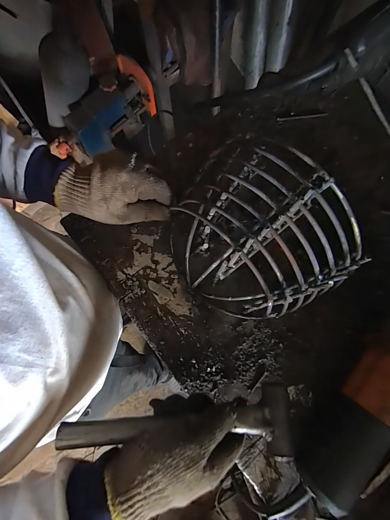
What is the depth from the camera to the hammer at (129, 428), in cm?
25.7
